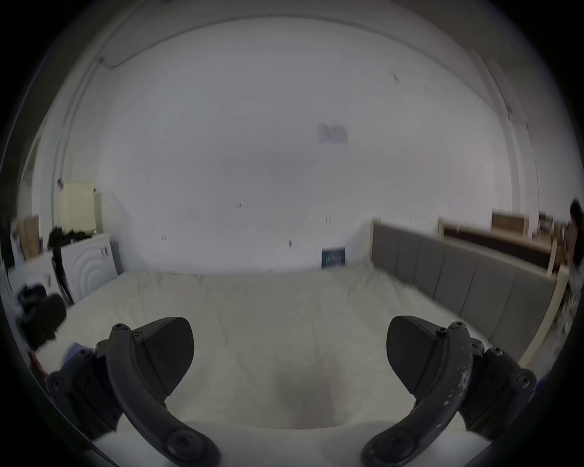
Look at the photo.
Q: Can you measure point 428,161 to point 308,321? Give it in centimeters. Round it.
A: ~163 cm
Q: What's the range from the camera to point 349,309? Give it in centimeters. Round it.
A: ~65 cm
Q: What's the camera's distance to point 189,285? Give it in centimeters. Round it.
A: ~89 cm
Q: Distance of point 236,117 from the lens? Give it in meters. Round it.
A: ~1.00 m
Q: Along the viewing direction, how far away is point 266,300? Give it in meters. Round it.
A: ~0.77 m
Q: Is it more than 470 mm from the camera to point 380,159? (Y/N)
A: Y
